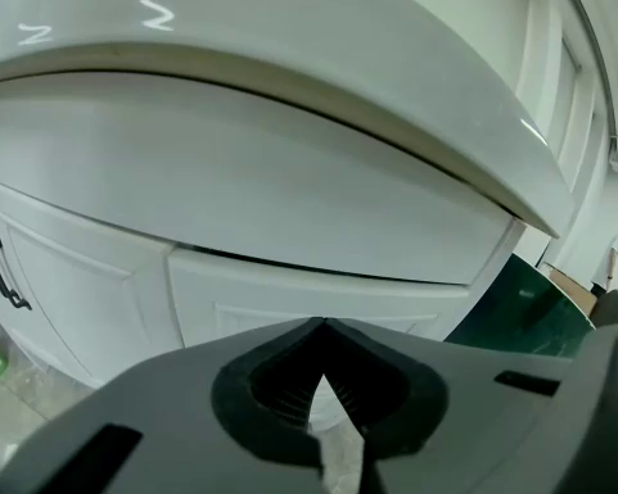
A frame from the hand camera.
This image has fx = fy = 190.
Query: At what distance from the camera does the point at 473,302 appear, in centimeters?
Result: Roughly 19.8 cm from the viewpoint.
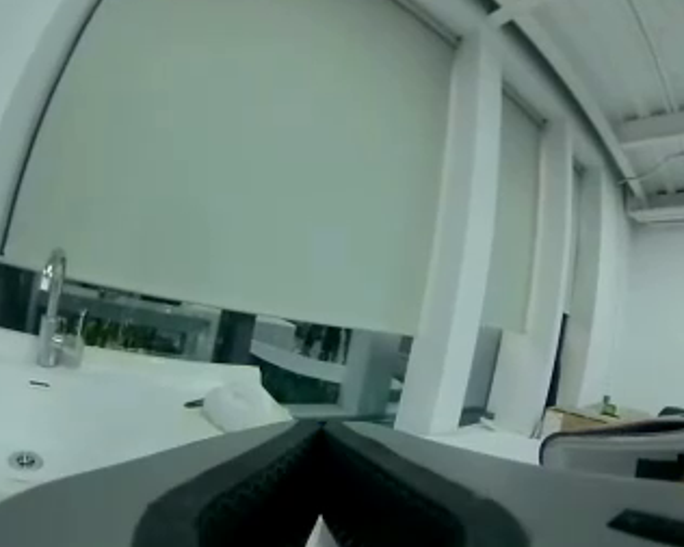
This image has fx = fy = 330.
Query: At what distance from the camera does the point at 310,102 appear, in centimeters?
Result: Roughly 109.4 cm from the viewpoint.
